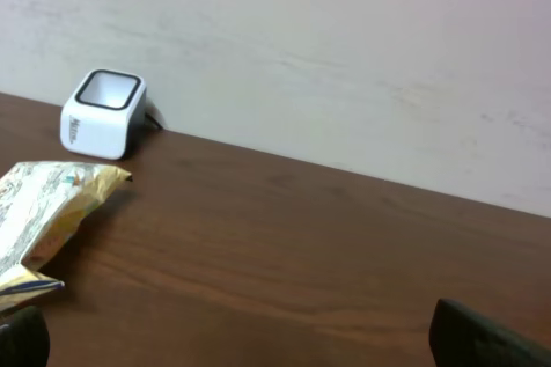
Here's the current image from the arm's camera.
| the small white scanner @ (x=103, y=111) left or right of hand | left |
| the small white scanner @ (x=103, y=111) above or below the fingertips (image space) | above |
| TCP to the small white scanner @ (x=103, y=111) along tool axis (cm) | 41.3 |
